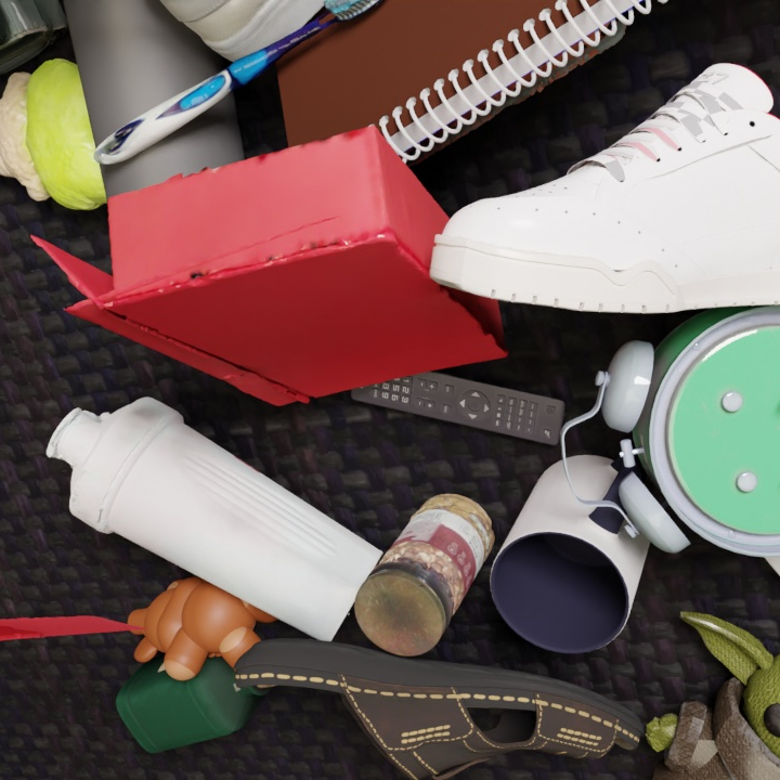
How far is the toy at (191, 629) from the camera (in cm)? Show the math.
Opposite edges: (134, 610), (236, 663)
True size across the view ≈ 8.4 cm
Apparent size = sqrt((236 - 134)^2 + (663 - 610)^2) = 115 px
Focal length ≈ 990 px
Distance = focal length * true size / apparent size = 990 * 8.4 / 115 = 72.3 cm
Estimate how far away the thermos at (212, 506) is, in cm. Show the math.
Opposite edges: (56, 425), (356, 592)
True size across the view ≈ 23.2 cm
Apparent size = sqrt((356 - 56)^2 + (592 - 425)^2) = 343 px
Distance = focal length * true size / apparent size = 990 * 23.2 / 343 = 67.0 cm
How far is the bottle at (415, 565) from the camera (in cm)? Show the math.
Opposite edges: (468, 497), (379, 648)
True size across the view ≈ 10.9 cm
Apparent size = sqrt((468 - 379)^2 + (648 - 497)^2) = 175 px
Distance = focal length * true size / apparent size = 990 * 10.9 / 175 = 61.7 cm
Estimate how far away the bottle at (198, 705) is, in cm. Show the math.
Opposite edges: (125, 726), (260, 691)
True size across the view ≈ 10.6 cm
Apparent size = sqrt((260 - 125)^2 + (726 - 691)^2) = 139 px
Distance = focal length * true size / apparent size = 990 * 10.6 / 139 = 75.5 cm
